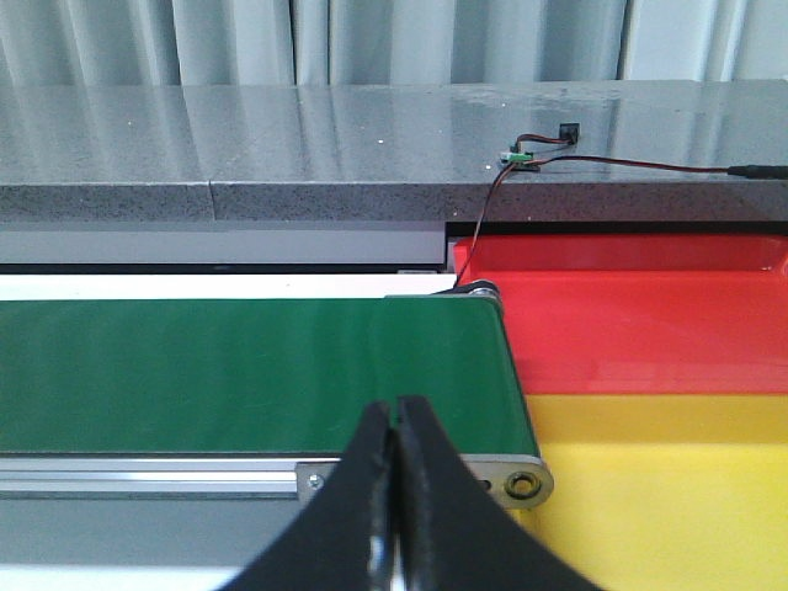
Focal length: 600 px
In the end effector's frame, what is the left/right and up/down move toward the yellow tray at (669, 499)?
Right: 14.7 centimetres, then down: 15.6 centimetres.

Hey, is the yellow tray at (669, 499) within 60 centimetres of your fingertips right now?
Yes.

